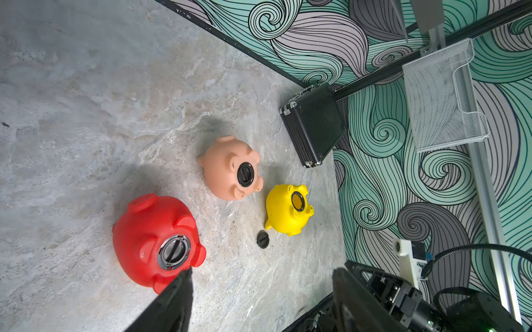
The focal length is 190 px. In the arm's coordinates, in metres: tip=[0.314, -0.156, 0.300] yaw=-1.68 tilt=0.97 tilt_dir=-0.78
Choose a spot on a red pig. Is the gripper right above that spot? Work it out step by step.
Red pig: pixel (150, 229)
Where the gripper would land: (159, 241)
Error right in the picture: about -0.013 m
Error up in the picture: about 0.014 m
Picture right, in the arm's axes = (cos(yaw), sin(yaw)) = (cos(-1.68), sin(-1.68)) = (-0.109, -0.994)
Picture up, in the arm's axes = (-sin(yaw), cos(yaw)) = (0.994, -0.109)
Move = error right * picture right + error up * picture up = -0.013 * (-0.109, -0.994) + 0.014 * (0.994, -0.109) = (0.015, 0.011) m
Target = tip + move = (0.314, -0.156) + (0.015, 0.011) = (0.329, -0.145) m
Distance to move = sqrt(0.015^2 + 0.011^2) = 0.019 m
Lined up (within 0.02 m)? 0.019 < 0.02, so yes
